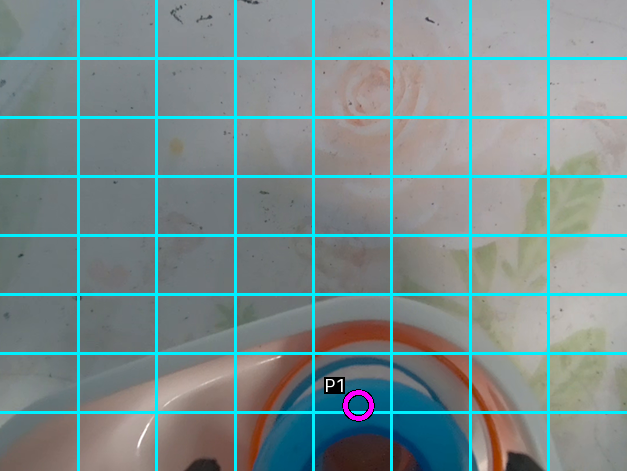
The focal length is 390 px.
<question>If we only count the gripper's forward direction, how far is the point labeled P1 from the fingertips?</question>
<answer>0.9 cm</answer>
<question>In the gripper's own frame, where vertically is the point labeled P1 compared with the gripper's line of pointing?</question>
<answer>0.8 cm up</answer>
